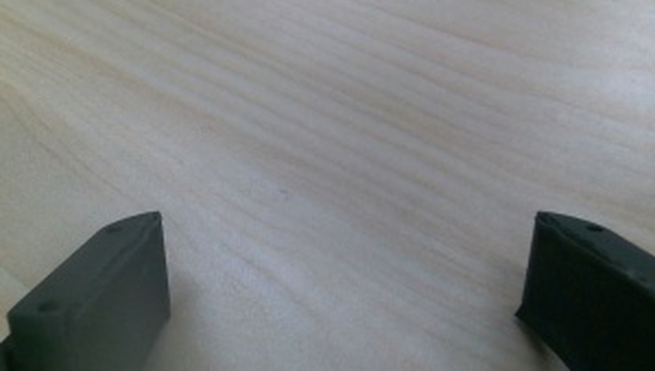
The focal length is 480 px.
[request] Who is nearer to the camera, point (7, 114) or point (177, 278)?
[reply] Point (177, 278)
[request] Who is nearer to the camera, point (284, 247) or point (623, 280)?
[reply] Point (623, 280)
[request] Who is nearer to the camera, point (346, 228) or point (319, 77)?
[reply] Point (346, 228)
[request] Can you tell if point (324, 334) is more than 200 mm away from the camera? (Y/N)
[reply] N
[request] If you stretched a string from point (284, 247) straight to point (324, 334), how long would it be in mm? No need to be exact.
[reply] About 22 mm
[request] Give the 3D distance separating point (7, 114) and point (177, 278). Report lengths in mm. No need to be exact.
[reply] About 71 mm
